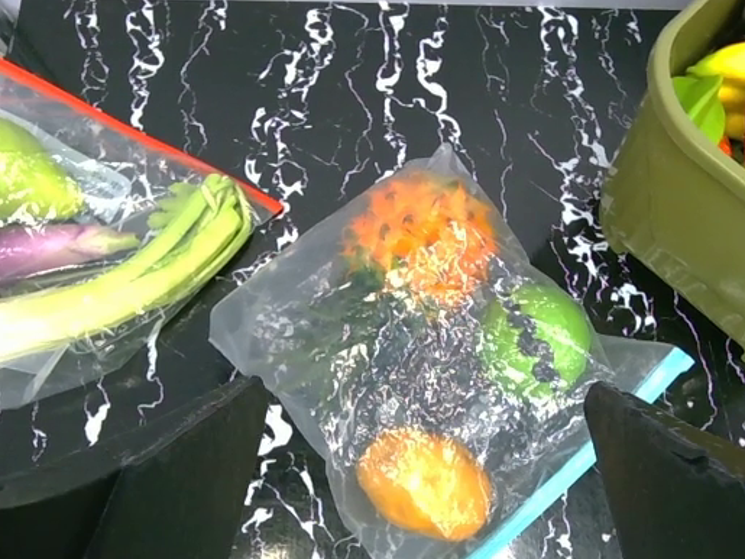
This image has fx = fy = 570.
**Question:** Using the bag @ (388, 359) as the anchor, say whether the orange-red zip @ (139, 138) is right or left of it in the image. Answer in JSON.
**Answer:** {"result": "left"}

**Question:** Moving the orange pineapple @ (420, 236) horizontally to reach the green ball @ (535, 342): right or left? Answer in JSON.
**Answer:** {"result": "right"}

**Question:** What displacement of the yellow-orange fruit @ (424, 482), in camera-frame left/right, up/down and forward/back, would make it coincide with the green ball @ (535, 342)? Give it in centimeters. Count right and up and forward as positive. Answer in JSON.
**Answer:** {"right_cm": 7.2, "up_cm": 8.7, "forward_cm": 1.5}

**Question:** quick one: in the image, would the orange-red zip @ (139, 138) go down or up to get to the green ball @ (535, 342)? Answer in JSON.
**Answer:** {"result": "down"}

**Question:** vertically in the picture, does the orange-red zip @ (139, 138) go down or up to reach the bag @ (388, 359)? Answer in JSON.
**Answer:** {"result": "down"}

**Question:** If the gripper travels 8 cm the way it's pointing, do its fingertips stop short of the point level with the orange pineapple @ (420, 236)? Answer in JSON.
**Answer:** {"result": true}

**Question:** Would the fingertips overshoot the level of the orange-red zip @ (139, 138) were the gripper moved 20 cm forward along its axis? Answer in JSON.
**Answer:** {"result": false}

